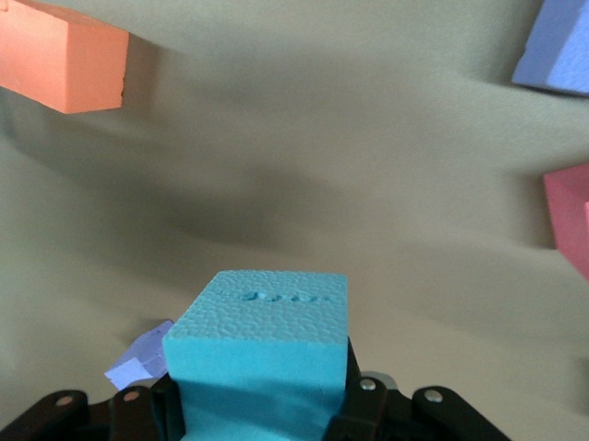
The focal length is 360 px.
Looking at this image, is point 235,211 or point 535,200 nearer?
point 535,200

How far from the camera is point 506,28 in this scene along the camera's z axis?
215 mm

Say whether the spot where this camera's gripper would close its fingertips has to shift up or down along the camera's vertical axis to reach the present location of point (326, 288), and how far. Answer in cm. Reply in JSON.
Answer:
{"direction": "up", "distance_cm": 3.3}

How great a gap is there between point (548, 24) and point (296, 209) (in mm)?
199

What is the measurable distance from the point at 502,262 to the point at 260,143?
209mm

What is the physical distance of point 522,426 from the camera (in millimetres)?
322

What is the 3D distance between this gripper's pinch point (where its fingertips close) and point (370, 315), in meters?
0.176

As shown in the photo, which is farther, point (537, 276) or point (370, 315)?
point (370, 315)

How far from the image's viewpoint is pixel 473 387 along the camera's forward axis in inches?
12.61

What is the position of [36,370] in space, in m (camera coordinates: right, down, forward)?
(-0.379, 0.217, 0.513)

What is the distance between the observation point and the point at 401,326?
31.6cm

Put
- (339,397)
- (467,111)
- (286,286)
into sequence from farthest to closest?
1. (467,111)
2. (286,286)
3. (339,397)

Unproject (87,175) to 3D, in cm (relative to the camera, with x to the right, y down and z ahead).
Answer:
(-20.5, -4.6, 34.7)

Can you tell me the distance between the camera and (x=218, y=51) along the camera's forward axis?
0.879 feet

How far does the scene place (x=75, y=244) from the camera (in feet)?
1.279

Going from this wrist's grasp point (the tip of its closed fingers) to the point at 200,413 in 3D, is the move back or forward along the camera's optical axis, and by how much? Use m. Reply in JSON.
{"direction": "back", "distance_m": 0.046}

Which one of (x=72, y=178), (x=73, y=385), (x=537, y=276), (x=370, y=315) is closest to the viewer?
(x=537, y=276)

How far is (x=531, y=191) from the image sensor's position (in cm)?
24.6

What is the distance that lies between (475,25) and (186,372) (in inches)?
9.77

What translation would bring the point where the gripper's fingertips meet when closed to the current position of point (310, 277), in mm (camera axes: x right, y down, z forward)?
(17, -36, -12)

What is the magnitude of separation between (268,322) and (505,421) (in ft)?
1.070

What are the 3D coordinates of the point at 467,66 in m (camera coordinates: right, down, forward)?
(0.111, -0.101, 0.228)

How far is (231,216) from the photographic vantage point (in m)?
0.320

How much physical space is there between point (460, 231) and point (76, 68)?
305 mm

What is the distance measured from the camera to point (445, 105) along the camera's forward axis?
24.0 centimetres

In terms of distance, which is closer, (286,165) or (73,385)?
(286,165)

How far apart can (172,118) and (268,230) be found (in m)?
0.125
